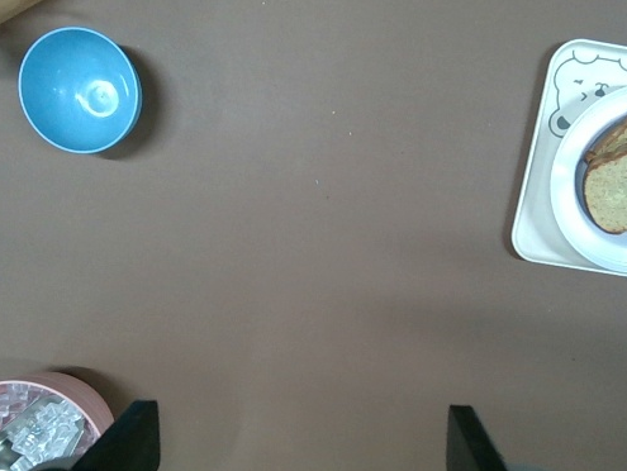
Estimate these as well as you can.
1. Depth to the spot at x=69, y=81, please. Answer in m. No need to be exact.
About 0.59m
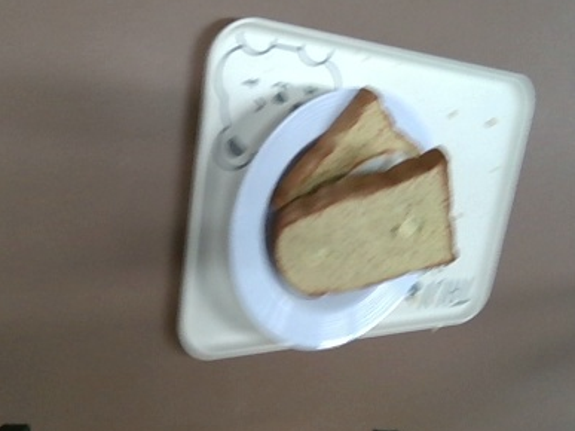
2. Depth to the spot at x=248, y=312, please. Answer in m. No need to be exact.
About 0.46m
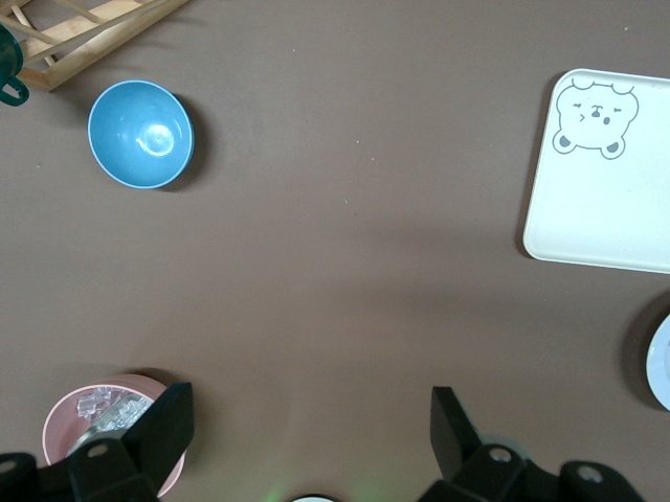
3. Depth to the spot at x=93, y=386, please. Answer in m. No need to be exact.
About 0.56m
